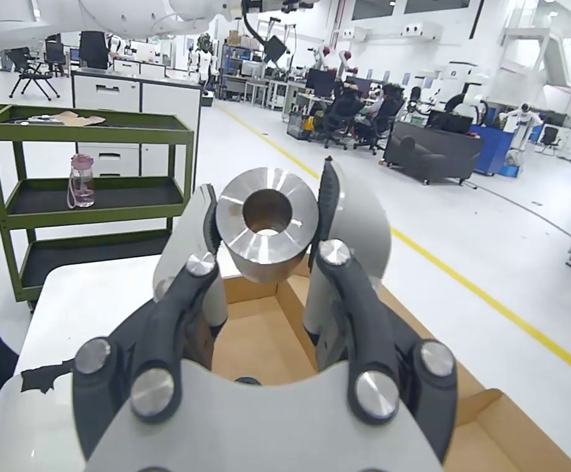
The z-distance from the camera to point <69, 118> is 1.04 m.
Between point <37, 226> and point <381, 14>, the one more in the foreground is point <37, 226>.
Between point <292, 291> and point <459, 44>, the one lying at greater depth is point <459, 44>.
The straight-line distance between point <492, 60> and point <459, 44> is 0.65 m.
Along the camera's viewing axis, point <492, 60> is 4.55 m out.
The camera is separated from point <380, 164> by 3.73 m.
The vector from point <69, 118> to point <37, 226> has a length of 0.41 m.
